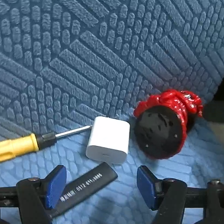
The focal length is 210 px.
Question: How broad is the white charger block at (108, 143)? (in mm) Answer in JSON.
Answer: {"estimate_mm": 41}

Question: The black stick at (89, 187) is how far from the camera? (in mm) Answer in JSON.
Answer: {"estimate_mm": 188}

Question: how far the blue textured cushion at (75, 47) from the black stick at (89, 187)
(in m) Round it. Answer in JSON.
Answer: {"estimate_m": 0.13}

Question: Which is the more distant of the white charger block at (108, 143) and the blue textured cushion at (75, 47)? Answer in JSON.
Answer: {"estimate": "white charger block"}

